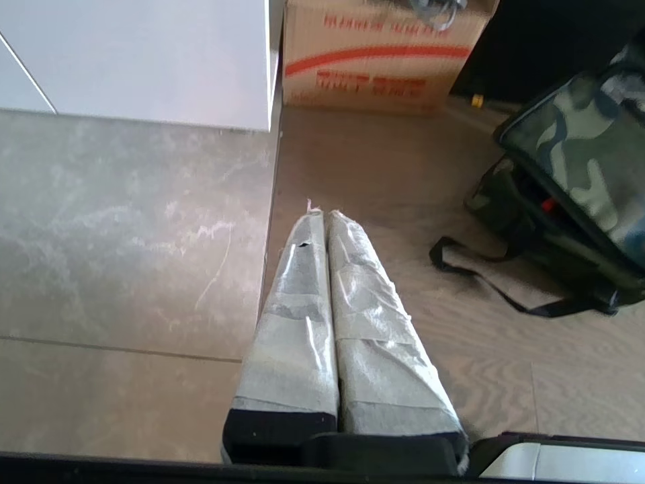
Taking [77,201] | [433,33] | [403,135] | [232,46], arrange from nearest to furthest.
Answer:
[232,46]
[433,33]
[77,201]
[403,135]

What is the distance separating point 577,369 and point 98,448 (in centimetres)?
73.4

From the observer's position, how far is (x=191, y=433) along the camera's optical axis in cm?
60.1

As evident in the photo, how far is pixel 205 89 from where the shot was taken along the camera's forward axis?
0.609m

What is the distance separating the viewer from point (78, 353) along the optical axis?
0.627m

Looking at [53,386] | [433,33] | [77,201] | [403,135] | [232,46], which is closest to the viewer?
[232,46]

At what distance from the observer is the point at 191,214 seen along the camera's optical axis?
74.0 centimetres

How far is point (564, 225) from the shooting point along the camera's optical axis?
646 millimetres

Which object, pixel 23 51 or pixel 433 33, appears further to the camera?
pixel 433 33

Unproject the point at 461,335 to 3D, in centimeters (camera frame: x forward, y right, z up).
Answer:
(71.0, 22.1, -15.0)

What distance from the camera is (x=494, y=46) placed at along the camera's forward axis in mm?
768

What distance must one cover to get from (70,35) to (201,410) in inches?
21.14

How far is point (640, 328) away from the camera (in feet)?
2.446

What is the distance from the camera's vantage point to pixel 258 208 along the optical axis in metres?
0.760

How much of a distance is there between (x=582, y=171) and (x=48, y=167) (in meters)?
0.874

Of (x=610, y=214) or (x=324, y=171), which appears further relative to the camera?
(x=324, y=171)

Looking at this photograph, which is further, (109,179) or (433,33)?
(109,179)

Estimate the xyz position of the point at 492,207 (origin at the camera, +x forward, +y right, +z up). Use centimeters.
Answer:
(73.7, 27.9, 5.6)

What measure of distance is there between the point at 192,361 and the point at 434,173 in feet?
1.766

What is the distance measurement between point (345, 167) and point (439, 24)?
0.270 metres

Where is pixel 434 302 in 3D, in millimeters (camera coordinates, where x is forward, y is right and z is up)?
(726, 183, -101)

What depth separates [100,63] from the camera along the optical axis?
567 millimetres

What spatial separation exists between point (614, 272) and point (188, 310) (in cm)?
61.7
